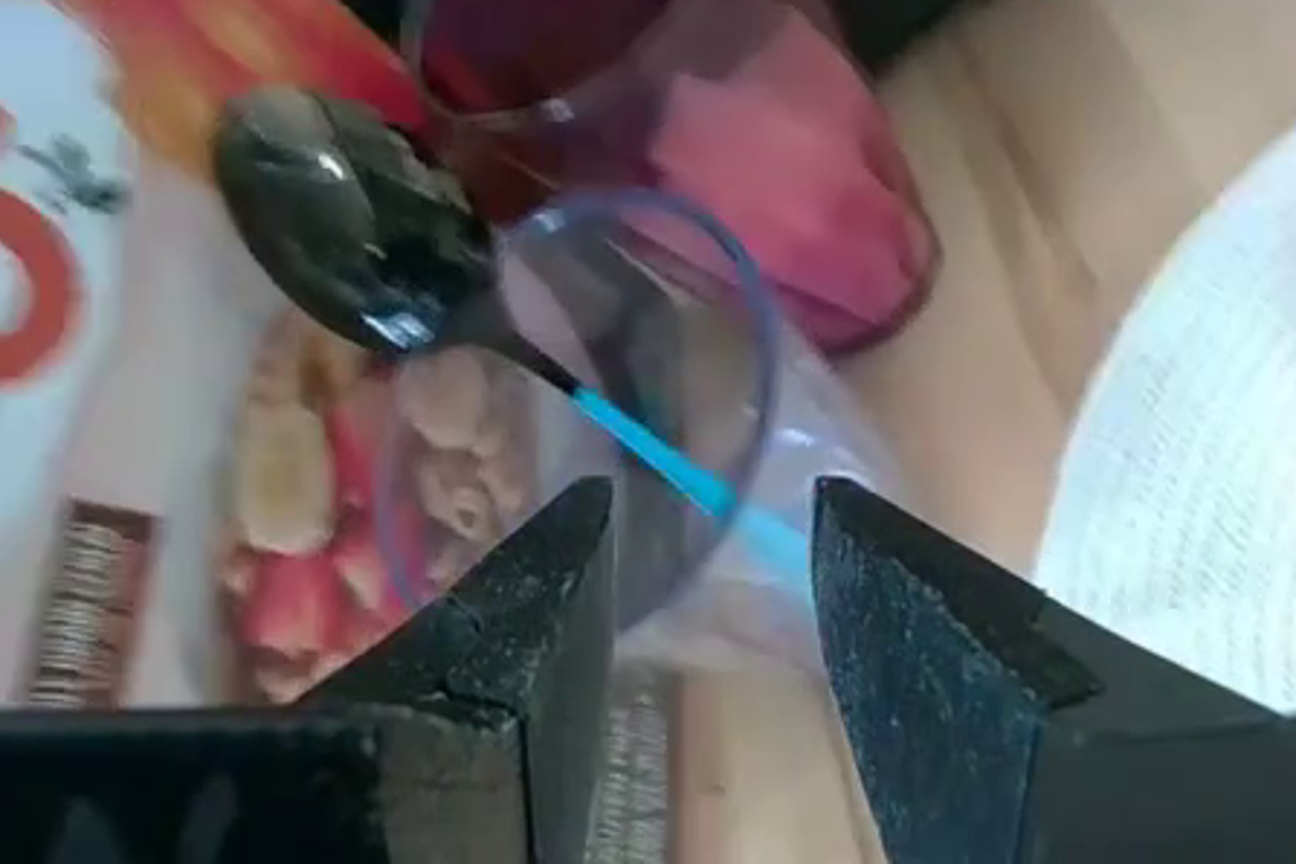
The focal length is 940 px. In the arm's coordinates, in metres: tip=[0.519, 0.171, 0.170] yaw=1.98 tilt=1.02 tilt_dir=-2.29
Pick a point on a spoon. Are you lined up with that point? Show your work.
Spoon: at (366, 236)
Spot straight below the gripper: (1073, 715)
Gap right in the picture: about -0.084 m
Gap up in the picture: about 0.081 m
Picture right, in the arm's axes = (cos(yaw), sin(yaw)) = (cos(1.98), sin(1.98)) = (-0.398, 0.917)
Picture up, in the arm's axes = (-sin(yaw), cos(yaw)) = (-0.917, -0.398)
Move = gap right * picture right + gap up * picture up = -0.084 * (-0.398, 0.917) + 0.081 * (-0.917, -0.398) = (-0.041, -0.109) m
Goal = tip + move = (0.519, 0.171) + (-0.041, -0.109) = (0.478, 0.062) m
Length of the move = sqrt((-0.041)^2 + (-0.109)^2) = 0.116 m
Lined up (within 0.02 m)? 0.116 >= 0.02, so no
